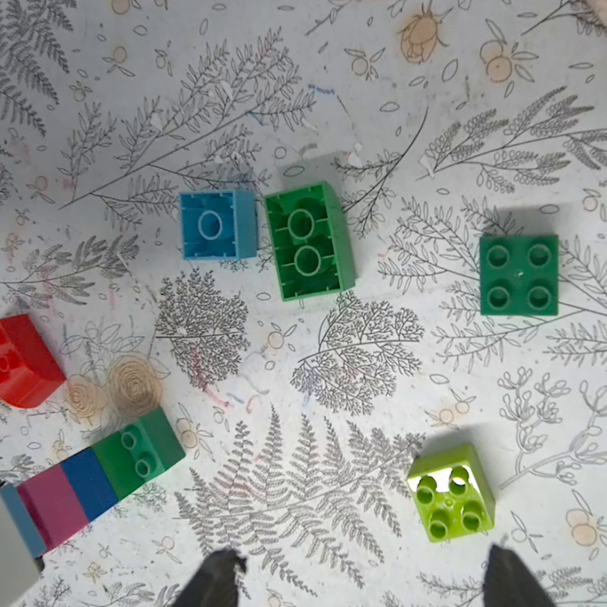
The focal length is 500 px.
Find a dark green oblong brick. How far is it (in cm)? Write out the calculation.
Location: (310, 242)
Opposite edges: (273, 247), (348, 233)
Size in pixels = sqrt((348 - 273)**2 + (247 - 233)**2) = 76 px
Physical size ~ 3.6 cm
Distance from the camera = focal length * physical size / size in pixels = 500 * 3.6 / 76 = 23.7 cm
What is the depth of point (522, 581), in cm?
8.3
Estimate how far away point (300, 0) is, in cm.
24.3
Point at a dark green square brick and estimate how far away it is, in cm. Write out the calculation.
Location: (517, 275)
Opposite edges: (479, 276), (558, 276)
Size in pixels = 558 - 479 = 79 px
Physical size ~ 3.2 cm
Distance from the camera = focal length * physical size / size in pixels = 500 * 3.2 / 79 = 20.3 cm
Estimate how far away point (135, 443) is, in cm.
27.7
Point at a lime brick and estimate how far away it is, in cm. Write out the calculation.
Location: (451, 495)
Opposite edges: (416, 505), (488, 483)
Size in pixels = sqrt((488 - 416)**2 + (505 - 483)**2) = 75 px
Physical size ~ 3.4 cm
Distance from the camera = focal length * physical size / size in pixels = 500 * 3.4 / 75 = 22.7 cm
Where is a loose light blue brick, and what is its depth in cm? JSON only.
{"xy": [217, 225], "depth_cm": 25.2}
